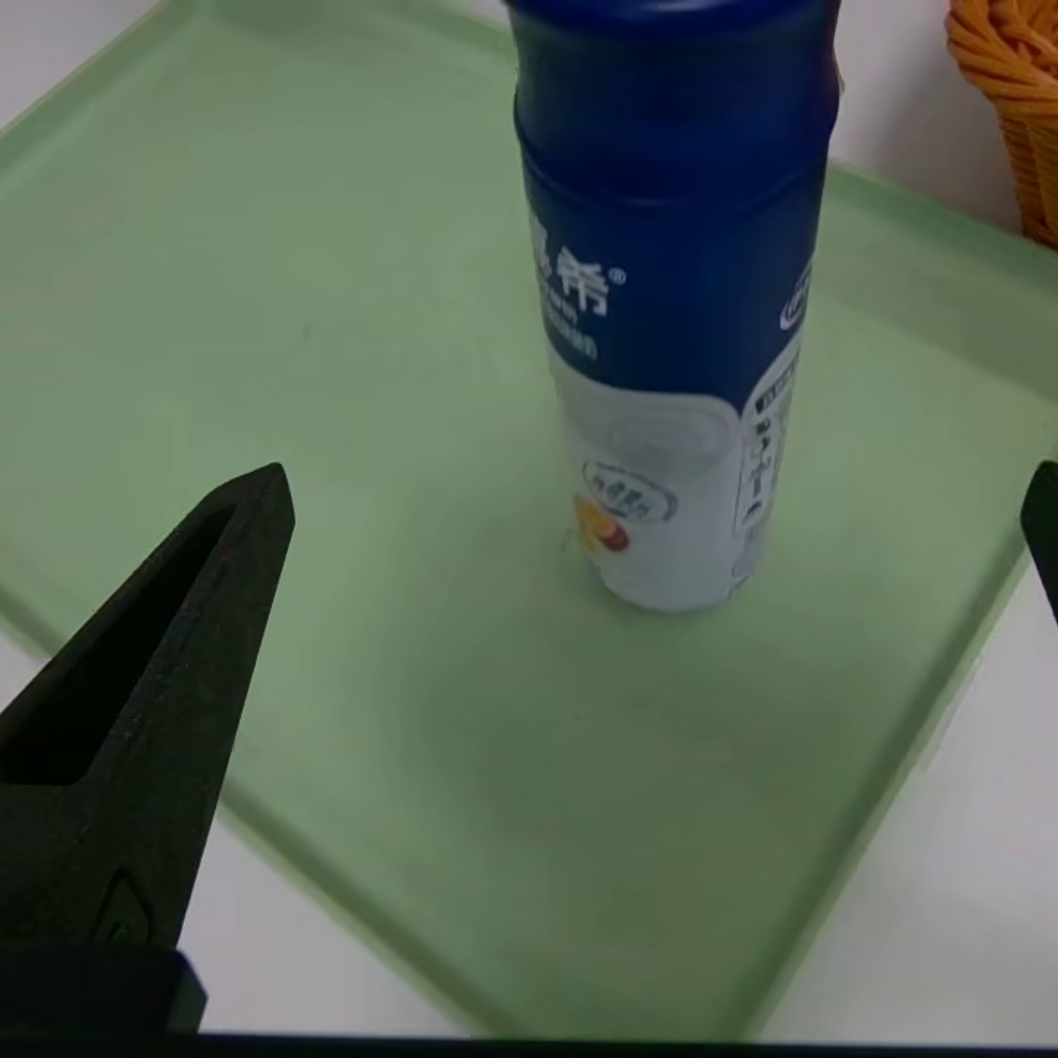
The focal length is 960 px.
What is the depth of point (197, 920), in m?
0.233
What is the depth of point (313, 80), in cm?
37.0
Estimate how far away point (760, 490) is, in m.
0.209
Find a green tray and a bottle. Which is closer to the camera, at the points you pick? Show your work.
Green tray: at (194, 291), depth ~ 32.6 cm
Bottle: at (678, 90), depth ~ 11.5 cm
Compare the depths: 11.5 < 32.6
Answer: bottle
